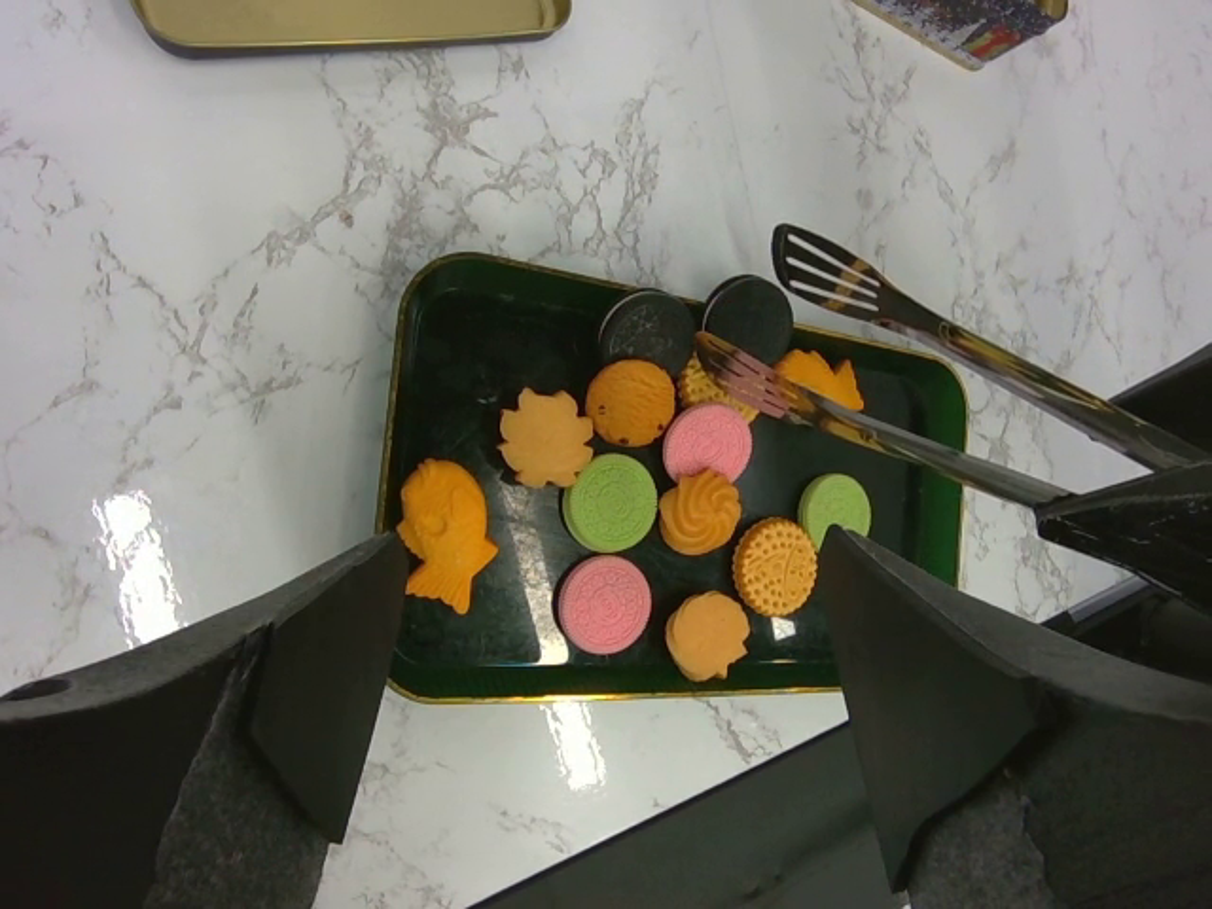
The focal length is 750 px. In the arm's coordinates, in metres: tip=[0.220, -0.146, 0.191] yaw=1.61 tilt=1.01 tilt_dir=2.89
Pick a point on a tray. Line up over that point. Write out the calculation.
Tray: at (237, 36)
Going straight down, the gripper lands at: (446, 531)
Error right in the image ≈ -0.082 m
Error up in the image ≈ 0.191 m
Image right, in the arm's axes = (cos(yaw), sin(yaw)) = (cos(1.61), sin(1.61)) = (-0.039, 0.999)
Image up, in the arm's axes = (-sin(yaw), cos(yaw)) = (-0.999, -0.039)
Move = error right × image right + error up × image up = -0.082 × (-0.039, 0.999) + 0.191 × (-0.999, -0.039) = (-0.188, -0.089) m
Goal = tip + move = (0.220, -0.146) + (-0.188, -0.089) = (0.032, -0.235) m
Distance to move = √((-0.188)² + (-0.089)²) = 0.208 m
Lined up before the move (within 0.02 m)? 0.208 ≥ 0.02, so no
